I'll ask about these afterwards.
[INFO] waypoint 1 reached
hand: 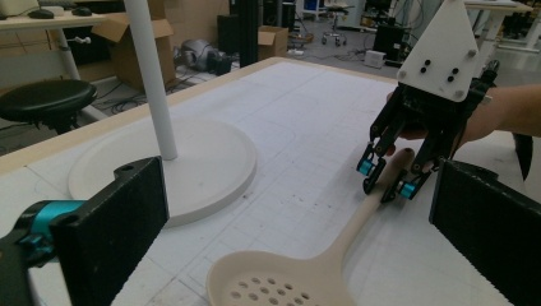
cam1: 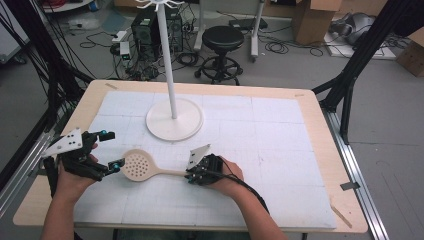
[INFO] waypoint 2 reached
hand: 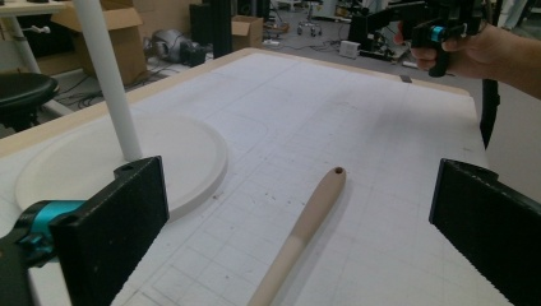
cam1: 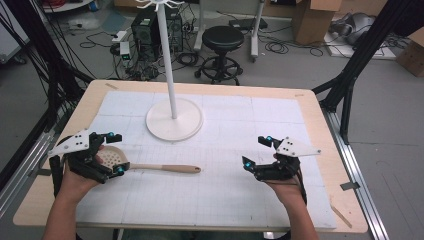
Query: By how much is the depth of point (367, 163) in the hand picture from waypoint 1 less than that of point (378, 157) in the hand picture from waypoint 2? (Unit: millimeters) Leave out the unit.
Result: 60
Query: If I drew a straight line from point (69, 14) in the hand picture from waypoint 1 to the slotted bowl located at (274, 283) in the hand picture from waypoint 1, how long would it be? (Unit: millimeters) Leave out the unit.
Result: 1991
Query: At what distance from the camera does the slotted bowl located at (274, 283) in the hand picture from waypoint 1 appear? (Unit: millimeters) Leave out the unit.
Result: 202
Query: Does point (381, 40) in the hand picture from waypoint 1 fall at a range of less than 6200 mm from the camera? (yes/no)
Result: Yes
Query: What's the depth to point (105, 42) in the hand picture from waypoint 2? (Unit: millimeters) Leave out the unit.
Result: 241
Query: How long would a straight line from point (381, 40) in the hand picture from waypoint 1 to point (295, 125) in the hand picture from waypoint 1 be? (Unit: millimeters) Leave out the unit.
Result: 3192
